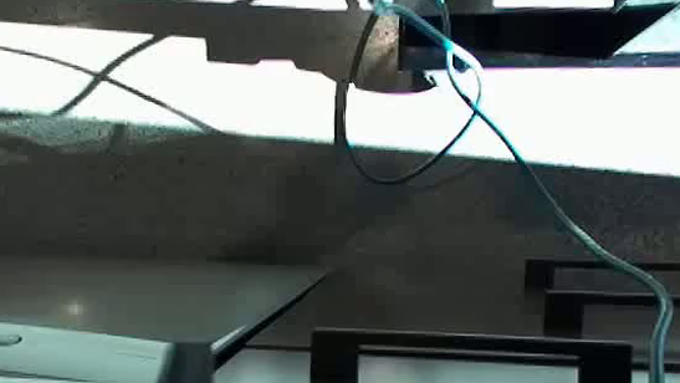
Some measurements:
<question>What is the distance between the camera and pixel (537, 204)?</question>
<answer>Approximately 1350 millimetres</answer>
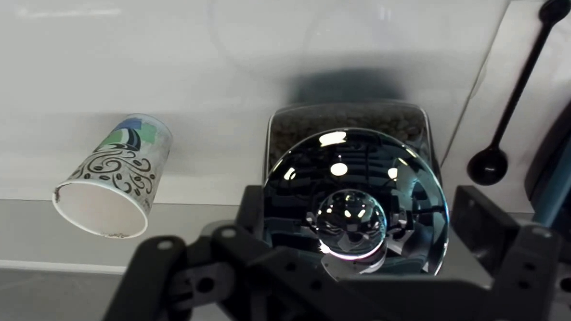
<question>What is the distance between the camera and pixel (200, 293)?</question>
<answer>Approximately 114 millimetres</answer>
